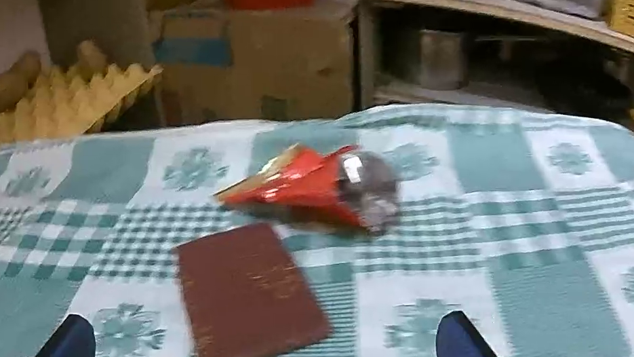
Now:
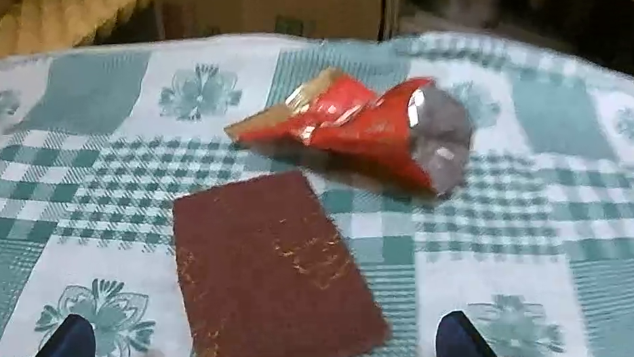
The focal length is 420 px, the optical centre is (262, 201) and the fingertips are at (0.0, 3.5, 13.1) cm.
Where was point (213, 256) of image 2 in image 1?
[205, 283]
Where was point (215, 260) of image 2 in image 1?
[207, 285]
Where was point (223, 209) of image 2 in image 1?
[212, 251]
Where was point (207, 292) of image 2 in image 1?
[202, 305]
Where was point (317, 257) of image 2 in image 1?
[278, 278]
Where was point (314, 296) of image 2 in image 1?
[276, 304]
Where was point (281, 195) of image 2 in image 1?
[254, 239]
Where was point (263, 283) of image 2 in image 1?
[240, 298]
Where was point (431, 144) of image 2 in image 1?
[368, 195]
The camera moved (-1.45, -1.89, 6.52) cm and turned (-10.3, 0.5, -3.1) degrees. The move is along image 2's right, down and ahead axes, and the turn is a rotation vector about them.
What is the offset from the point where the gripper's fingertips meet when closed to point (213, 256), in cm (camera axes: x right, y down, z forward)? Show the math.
Same point in image 1: (205, 283)
Lens distortion: small
Without the rotation = (205, 283) rotated by (10.3, -0.5, 3.1) degrees = (200, 203)
Disparity in y = 203 − 256 = -53 px
Pixels from centre = 203 − 201 = 2 px
Depth = (focal length × move down − pixels from centre × move ahead) ÷ disparity = (420 × (-1.89) − 2 × 6.52) ÷ (-53) = (-793.8 − 13.04) ÷ (-53) = -806.84 ÷ (-53) = 15.2 cm
Right of the camera = (x − centre x) × depth ÷ focal length = (213 − 262) × 15.2 ÷ 420 = -1.8 cm
Down from the camera = (y − centre y) × depth ÷ focal length = (256 − 201) × 15.2 ÷ 420 = 2.0 cm
Offset = (right, down, depth) − fingertips = (-1.8, 2.0, 15.2) − (0.0, 3.5, 13.1) = (-1.8, -1.5, 2.1) cm
Between the fingers? no
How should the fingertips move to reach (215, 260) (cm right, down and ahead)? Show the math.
Same point in image 1: (207, 285)
Lens distortion: small
Without the rotation = (207, 285) rotated by (10.3, -0.5, 3.1) degrees = (202, 205)
Disparity in y = 205 − 260 = -55 px
Pixels from centre = 205 − 201 = 4 px
Depth = (focal length × move down − pixels from centre × move ahead) ÷ disparity = (420 × (-1.89) − 4 × 6.52) ÷ (-55) = (-793.8 − 26.08) ÷ (-55) = -819.88 ÷ (-55) = 14.9 cm
Right of the camera = (x − centre x) × depth ÷ focal length = (215 − 262) × 14.9 ÷ 420 = -1.7 cm
Down from the camera = (y − centre y) × depth ÷ focal length = (260 − 201) × 14.9 ÷ 420 = 2.1 cm
Offset = (right, down, depth) − fingertips = (-1.7, 2.1, 14.9) − (0.0, 3.5, 13.1) = (-1.7, -1.4, 1.8) cm
Between the fingers? no
